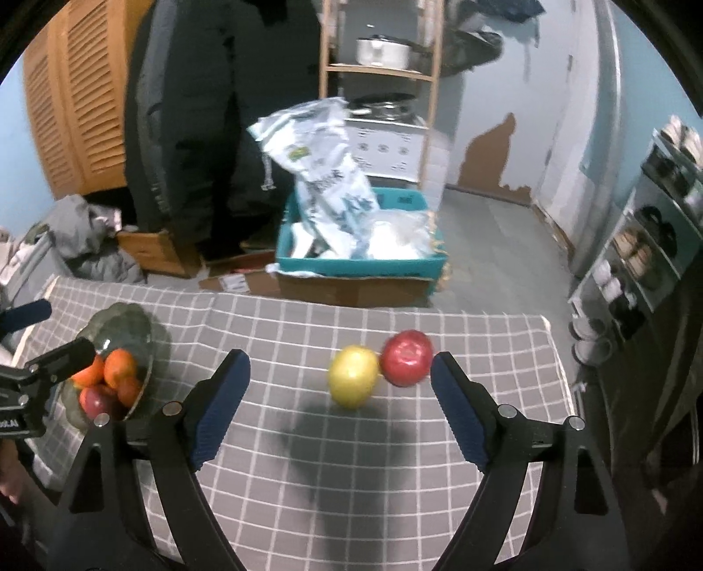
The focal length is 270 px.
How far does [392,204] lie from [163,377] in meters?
0.660

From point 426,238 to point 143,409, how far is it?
0.576 meters

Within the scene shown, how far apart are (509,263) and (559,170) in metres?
0.830

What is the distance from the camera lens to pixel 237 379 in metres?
0.095

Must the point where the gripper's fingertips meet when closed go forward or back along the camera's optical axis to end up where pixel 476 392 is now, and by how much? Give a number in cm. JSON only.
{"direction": "back", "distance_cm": 5.0}

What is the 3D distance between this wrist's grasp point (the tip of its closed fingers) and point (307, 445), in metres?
0.231

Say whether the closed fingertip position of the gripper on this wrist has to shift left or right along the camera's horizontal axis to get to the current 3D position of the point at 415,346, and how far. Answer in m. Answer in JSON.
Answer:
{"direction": "right", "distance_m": 0.092}

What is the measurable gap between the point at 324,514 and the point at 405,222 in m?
0.511

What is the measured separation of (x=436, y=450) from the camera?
28.3 cm

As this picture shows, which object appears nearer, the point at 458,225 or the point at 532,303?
the point at 532,303

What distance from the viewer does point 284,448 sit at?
0.932ft

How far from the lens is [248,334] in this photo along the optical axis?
381 mm

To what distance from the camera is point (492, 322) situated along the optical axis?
388mm

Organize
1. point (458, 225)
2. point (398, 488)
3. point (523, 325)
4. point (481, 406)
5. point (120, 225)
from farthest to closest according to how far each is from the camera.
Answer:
1. point (458, 225)
2. point (120, 225)
3. point (523, 325)
4. point (398, 488)
5. point (481, 406)

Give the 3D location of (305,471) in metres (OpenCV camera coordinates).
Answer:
(-0.041, 0.223, 0.265)

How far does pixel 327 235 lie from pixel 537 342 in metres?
0.459

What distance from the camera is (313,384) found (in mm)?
346

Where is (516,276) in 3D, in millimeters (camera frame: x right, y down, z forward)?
(778, -33, 1010)

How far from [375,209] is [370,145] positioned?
0.184m

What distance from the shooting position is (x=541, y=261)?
3.575 ft

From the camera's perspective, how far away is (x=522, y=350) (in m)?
0.354

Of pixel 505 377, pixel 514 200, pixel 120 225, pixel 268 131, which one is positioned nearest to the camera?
pixel 505 377

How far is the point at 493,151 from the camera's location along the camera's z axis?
4.195ft

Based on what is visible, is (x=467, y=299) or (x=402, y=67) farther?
(x=467, y=299)

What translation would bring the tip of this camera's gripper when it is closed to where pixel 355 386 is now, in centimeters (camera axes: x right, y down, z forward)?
(1.6, 8.0, 16.6)

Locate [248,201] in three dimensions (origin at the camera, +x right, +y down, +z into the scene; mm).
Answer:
(-232, -209, 638)
